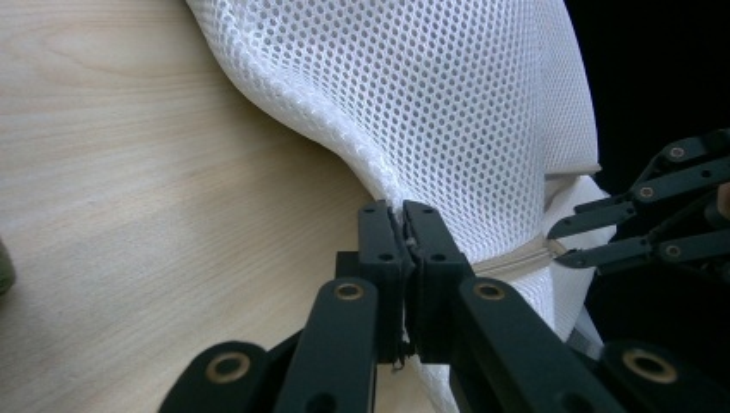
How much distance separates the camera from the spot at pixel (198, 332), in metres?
Approximately 0.138 metres
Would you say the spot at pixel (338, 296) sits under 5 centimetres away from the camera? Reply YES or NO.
NO
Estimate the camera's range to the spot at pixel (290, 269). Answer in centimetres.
Approximately 17.0 centimetres
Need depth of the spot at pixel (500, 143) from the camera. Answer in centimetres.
Approximately 18.6 centimetres
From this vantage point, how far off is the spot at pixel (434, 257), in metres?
Approximately 0.080 metres
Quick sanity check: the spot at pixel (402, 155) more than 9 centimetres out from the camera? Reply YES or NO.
YES
